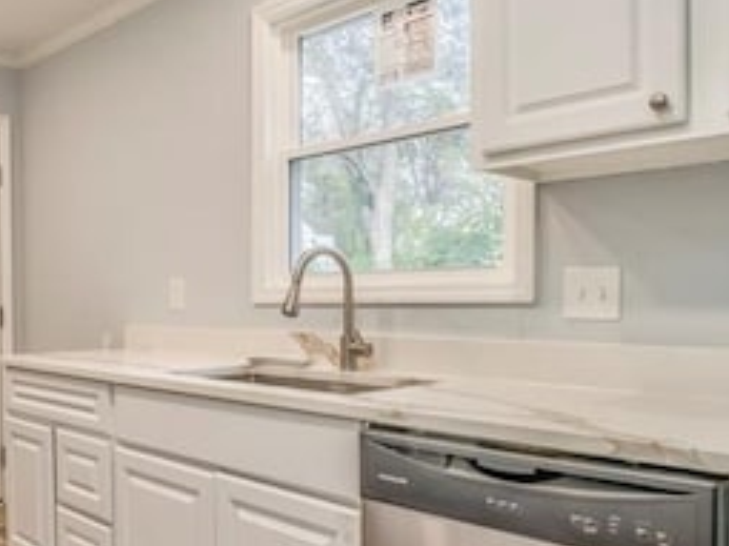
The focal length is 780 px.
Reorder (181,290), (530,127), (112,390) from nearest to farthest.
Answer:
(530,127), (112,390), (181,290)

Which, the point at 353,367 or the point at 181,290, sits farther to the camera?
the point at 181,290

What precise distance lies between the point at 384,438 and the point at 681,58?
0.89 meters

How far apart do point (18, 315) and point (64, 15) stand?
5.13ft

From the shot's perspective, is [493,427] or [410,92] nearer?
[493,427]

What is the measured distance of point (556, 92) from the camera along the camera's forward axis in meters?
1.77

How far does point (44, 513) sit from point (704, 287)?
1.98 meters

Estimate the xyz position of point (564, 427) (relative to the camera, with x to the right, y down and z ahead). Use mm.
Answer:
(308, 258, 1405)

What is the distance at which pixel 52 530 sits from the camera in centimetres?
238

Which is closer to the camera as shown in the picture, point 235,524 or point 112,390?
point 235,524

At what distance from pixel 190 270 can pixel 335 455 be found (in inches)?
60.0

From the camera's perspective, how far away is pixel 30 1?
322 centimetres

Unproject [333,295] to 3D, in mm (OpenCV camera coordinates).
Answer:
(-120, 76, 2525)

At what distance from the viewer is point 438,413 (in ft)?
4.99

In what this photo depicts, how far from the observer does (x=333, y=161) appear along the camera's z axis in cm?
266

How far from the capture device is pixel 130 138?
327 centimetres

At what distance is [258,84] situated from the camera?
108 inches

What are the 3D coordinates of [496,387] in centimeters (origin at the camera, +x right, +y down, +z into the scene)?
(28, 27, 197)

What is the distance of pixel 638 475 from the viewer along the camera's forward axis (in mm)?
1326

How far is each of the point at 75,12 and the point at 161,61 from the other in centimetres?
62

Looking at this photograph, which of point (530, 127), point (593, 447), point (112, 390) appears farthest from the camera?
point (112, 390)

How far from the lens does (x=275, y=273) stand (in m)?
2.73

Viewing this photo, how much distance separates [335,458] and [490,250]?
0.86 metres
